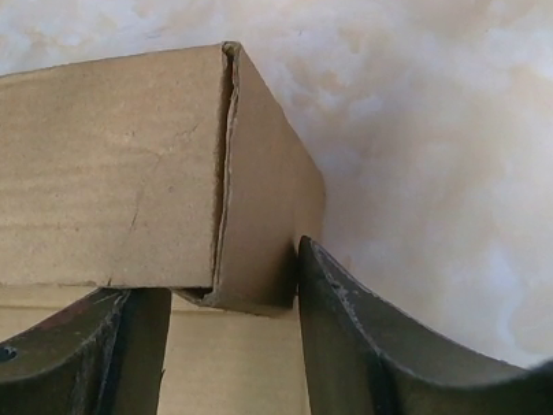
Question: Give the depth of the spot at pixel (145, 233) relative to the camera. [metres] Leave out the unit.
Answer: 0.104

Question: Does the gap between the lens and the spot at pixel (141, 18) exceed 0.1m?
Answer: Yes

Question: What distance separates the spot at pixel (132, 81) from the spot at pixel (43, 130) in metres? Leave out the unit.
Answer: 0.024

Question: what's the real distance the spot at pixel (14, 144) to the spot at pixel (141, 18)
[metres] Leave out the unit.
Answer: 0.126

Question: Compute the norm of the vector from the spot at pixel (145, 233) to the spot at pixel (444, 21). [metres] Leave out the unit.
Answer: 0.141

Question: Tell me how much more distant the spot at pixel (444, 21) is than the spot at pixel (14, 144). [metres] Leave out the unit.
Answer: 0.074

